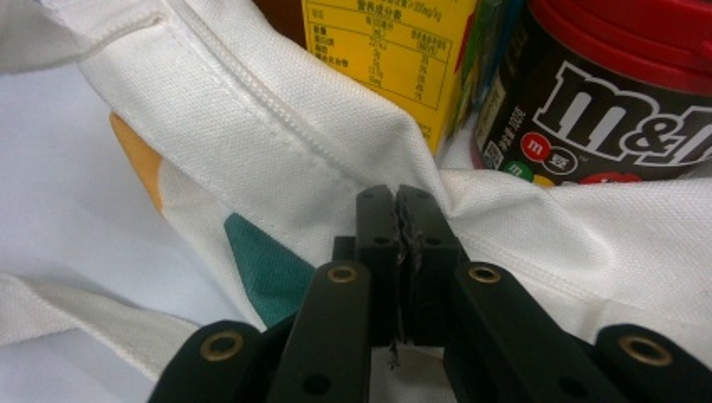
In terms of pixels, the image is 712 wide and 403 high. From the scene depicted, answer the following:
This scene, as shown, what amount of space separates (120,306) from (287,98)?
7.6 centimetres

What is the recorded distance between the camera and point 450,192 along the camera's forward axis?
94 millimetres

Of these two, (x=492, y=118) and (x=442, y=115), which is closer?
(x=442, y=115)

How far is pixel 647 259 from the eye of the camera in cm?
8.6

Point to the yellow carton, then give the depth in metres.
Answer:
[395,51], 0.091 metres

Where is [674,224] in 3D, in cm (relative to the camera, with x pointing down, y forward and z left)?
(0.5, 8.5, -7.5)

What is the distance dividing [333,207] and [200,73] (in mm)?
43

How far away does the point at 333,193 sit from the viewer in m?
0.090

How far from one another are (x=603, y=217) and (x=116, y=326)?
125 millimetres

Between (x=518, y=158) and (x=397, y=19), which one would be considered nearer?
(x=397, y=19)

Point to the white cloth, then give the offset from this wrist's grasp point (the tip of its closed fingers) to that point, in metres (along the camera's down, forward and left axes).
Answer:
(254, 109), offset (-0.027, -0.031, 0.031)

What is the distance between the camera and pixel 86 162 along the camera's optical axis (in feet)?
0.461

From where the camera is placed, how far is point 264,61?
82 millimetres

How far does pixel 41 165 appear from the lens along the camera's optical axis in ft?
0.460

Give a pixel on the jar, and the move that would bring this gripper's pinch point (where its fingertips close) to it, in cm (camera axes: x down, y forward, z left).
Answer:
(607,101), offset (-3.0, -2.8, -5.0)

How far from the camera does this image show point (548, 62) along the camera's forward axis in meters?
0.091

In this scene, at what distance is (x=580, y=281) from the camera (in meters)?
0.089

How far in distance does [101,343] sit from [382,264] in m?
0.083

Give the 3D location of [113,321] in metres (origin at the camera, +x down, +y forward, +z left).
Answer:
(0.031, 0.094, 0.063)

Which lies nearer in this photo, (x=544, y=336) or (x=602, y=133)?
(x=544, y=336)
